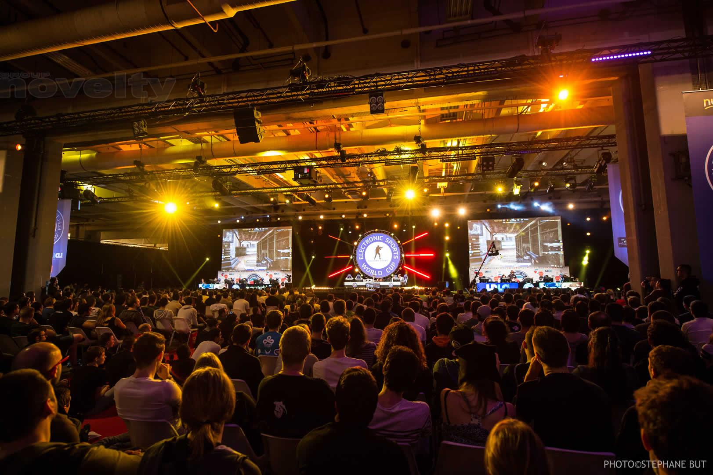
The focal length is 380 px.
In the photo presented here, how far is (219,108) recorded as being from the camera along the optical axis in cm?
810

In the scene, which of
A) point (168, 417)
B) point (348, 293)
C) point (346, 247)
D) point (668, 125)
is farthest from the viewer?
point (346, 247)

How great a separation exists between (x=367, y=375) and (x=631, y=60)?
26.3 ft

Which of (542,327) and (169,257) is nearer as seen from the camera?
(542,327)

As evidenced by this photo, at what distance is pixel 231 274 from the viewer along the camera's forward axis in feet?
73.1

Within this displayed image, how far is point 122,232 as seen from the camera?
24.5m

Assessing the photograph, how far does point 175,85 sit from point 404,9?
5566mm

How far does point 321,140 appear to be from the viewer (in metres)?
10.6

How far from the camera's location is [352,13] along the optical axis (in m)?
7.45

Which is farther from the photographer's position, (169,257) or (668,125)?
(169,257)

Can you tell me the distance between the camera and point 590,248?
62.8ft

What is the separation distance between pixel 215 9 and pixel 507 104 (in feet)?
23.1

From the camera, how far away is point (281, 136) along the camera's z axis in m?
11.2

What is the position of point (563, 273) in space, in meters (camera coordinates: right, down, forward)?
(9.84, 1.70, 18.11)

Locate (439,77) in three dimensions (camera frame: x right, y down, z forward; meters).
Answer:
(1.59, -3.08, 7.37)

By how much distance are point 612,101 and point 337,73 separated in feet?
22.2

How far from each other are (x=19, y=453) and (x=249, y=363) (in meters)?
2.19

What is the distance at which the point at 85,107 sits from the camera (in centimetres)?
914

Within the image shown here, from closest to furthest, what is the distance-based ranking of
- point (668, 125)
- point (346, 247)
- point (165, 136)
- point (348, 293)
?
1. point (668, 125)
2. point (165, 136)
3. point (348, 293)
4. point (346, 247)

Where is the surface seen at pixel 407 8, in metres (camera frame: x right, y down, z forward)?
(0.96, -4.30, 7.16)

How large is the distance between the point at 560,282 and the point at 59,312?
1810 centimetres

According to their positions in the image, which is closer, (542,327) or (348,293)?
(542,327)

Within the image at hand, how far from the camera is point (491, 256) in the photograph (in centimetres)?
1922
